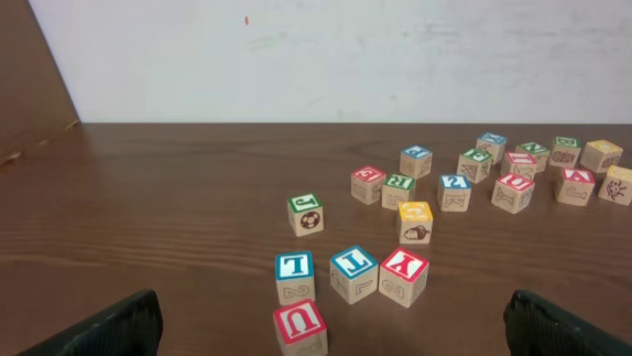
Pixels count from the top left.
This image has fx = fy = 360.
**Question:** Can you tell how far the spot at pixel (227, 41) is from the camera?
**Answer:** 579 mm

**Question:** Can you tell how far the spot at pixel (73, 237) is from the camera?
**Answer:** 392 mm

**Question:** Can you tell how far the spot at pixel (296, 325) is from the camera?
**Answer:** 246 mm

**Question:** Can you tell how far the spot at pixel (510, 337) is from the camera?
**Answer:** 92 mm

